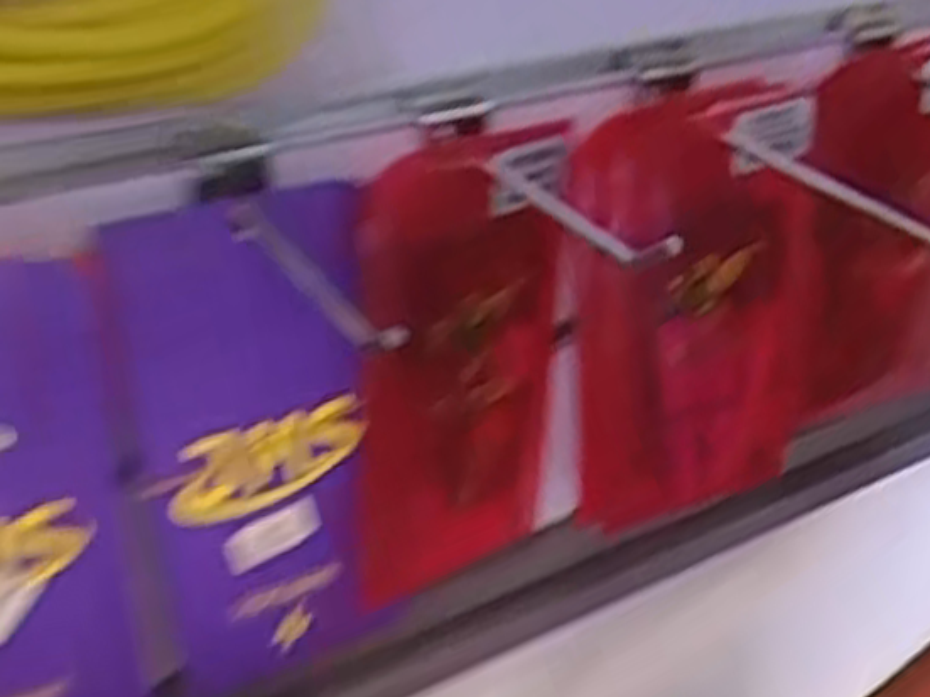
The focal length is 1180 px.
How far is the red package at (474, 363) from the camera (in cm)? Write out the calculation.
Edges: (459, 136), (459, 569)
Physical size ≈ 14.9 cm
Size in the image = 569 - 136 = 433 px
Depth = focal length * physical size / size in the image = 1180 * 14.9 / 433 = 40.6 cm
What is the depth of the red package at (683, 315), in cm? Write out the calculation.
Edges: (669, 79), (689, 506)
Physical size ≈ 16.1 cm
Size in the image = sqrt((689 - 669)^2 + (506 - 79)^2) = 427 px
Depth = focal length * physical size / size in the image = 1180 * 16.1 / 427 = 44.5 cm
